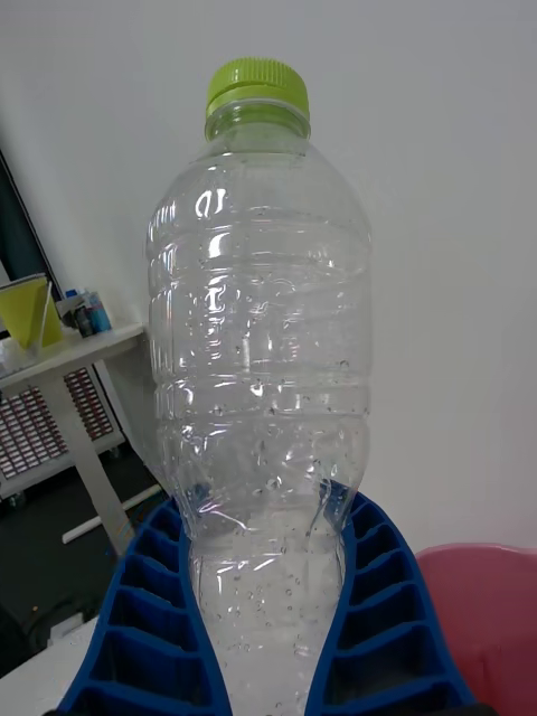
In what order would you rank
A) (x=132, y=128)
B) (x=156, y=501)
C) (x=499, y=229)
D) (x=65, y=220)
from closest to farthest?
(x=499, y=229) < (x=132, y=128) < (x=65, y=220) < (x=156, y=501)

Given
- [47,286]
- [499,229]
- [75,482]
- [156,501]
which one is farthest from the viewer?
[75,482]

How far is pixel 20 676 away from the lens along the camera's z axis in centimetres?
60.8

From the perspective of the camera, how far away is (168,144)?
70.6 centimetres

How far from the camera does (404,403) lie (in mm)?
453

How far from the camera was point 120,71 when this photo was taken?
747mm

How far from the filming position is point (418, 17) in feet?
0.953

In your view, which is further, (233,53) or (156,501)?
(156,501)

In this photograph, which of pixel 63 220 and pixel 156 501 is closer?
pixel 63 220

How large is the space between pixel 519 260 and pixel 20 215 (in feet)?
11.279

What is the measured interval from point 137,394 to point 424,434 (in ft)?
5.380

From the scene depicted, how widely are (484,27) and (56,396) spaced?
131.1cm

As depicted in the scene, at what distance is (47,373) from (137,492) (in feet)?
5.455

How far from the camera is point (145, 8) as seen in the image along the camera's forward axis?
595mm

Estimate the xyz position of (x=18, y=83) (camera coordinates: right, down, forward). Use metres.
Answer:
(-0.863, -0.979, 1.528)

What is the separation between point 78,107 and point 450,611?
120.8cm

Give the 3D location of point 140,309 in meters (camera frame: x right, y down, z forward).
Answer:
(-0.361, -0.152, 1.290)

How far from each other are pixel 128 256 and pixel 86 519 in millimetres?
1894

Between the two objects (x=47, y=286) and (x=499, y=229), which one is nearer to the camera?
(x=499, y=229)

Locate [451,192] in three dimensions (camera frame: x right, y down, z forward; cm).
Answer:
(13.7, -12.3, 31.9)

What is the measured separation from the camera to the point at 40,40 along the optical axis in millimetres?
1079

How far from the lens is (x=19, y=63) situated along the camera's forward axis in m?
1.379

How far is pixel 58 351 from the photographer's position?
4.376 feet
